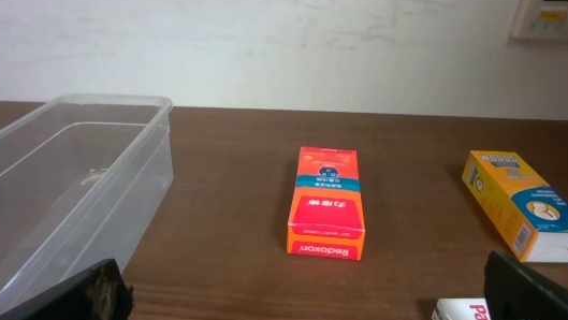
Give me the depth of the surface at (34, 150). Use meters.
about 0.355 m
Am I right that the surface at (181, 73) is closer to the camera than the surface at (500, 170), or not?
no
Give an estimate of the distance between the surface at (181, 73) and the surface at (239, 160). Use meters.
about 0.226 m
